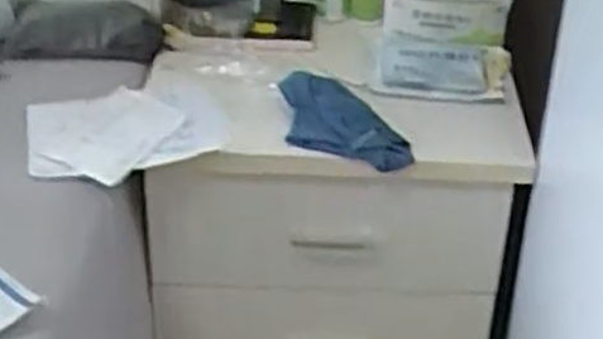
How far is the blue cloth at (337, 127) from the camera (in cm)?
112.0
